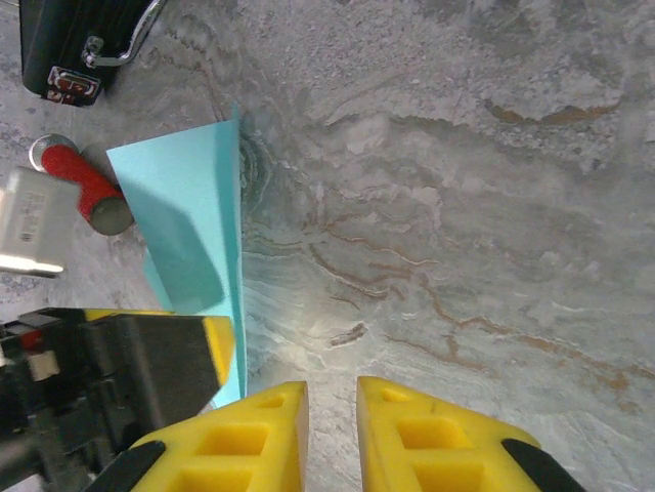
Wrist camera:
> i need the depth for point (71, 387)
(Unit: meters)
The depth is 0.15 m.
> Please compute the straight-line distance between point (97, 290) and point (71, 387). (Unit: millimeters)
343 mm
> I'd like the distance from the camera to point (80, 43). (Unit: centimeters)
35 cm from the camera.
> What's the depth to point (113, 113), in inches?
Estimated at 16 in.
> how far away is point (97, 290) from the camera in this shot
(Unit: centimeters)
46 cm, roughly.
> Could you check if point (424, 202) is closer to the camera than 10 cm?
no
